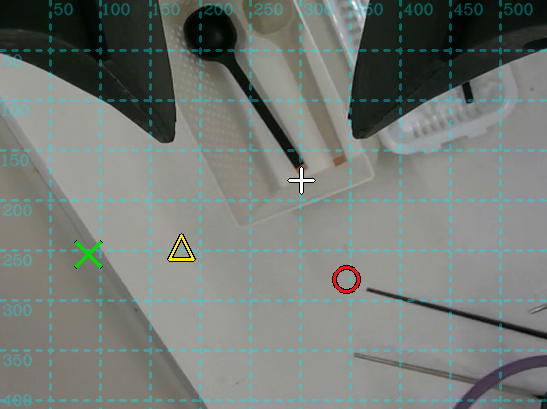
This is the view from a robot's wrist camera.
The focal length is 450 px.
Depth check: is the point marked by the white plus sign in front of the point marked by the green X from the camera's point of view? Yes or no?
yes

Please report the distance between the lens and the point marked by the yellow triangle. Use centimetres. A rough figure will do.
52

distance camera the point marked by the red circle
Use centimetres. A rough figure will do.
48

